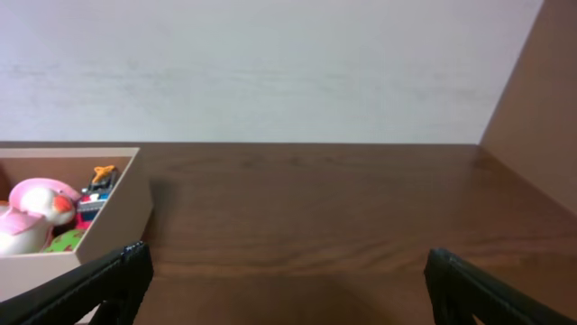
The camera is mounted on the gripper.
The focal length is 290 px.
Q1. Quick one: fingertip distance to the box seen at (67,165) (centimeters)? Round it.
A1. roughly 42 cm

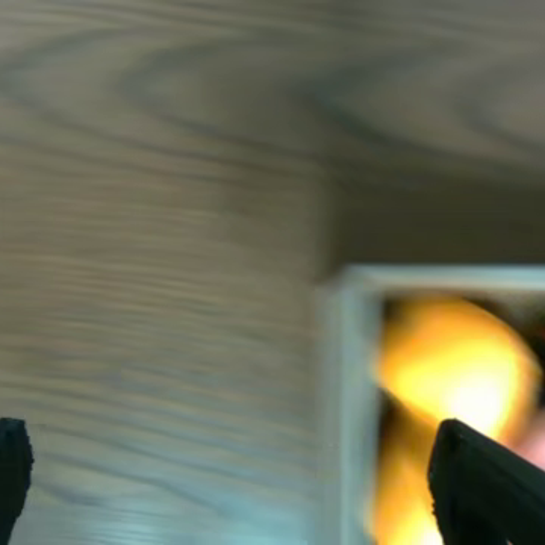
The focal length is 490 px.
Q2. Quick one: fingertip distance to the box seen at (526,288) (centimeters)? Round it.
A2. roughly 25 cm

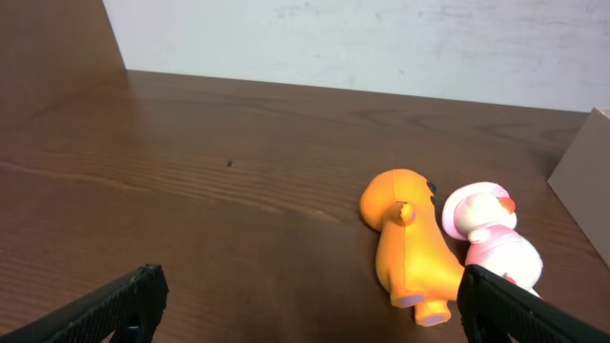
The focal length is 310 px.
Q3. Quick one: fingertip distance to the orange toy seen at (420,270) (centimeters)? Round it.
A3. roughly 16 cm

